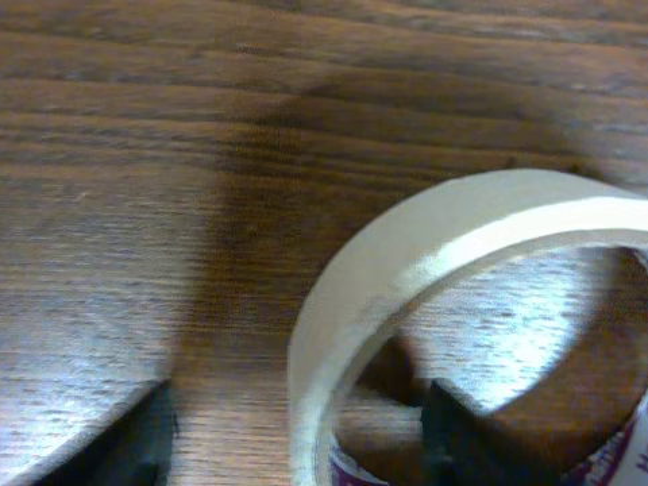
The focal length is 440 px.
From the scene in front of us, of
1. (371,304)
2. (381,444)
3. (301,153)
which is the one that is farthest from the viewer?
(381,444)

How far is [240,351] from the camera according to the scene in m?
0.096

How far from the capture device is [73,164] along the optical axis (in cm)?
8.1

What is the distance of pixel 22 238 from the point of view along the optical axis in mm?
85

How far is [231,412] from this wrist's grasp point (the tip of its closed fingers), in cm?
1.8

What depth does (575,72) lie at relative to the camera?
8.3 cm

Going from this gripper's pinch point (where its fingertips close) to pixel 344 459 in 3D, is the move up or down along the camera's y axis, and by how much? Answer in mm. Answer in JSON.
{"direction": "down", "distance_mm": 18}

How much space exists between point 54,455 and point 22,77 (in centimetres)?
8.5

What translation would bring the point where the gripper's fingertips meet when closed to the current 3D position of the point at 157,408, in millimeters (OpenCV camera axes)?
(-26, -2, -12)

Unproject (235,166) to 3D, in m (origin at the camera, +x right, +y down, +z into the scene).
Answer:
(-0.017, -0.015, 0.083)

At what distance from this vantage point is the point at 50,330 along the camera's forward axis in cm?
9.1

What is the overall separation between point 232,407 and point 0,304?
0.179ft

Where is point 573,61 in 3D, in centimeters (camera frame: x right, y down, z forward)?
(4.6, -3.3, 8.2)

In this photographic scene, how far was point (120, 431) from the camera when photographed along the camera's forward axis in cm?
6.8

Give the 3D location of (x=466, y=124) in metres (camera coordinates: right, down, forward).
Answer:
(0.027, -0.022, 0.084)

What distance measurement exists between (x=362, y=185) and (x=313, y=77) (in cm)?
2.2

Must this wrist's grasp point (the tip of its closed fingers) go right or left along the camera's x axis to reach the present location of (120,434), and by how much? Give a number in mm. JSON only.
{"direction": "left", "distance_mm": 27}

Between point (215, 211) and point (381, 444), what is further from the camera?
point (381, 444)

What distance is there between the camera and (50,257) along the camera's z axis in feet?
0.283

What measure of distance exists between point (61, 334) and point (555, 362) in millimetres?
110

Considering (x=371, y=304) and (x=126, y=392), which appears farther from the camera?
(x=126, y=392)

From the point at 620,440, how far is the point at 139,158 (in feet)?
0.408

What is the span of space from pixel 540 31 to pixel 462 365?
0.069 meters

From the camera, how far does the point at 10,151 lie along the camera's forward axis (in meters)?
0.079

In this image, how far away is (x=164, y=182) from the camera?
8.4cm

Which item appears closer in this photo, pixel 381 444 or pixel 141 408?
pixel 141 408

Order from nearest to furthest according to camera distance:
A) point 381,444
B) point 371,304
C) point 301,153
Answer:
point 371,304 < point 301,153 < point 381,444
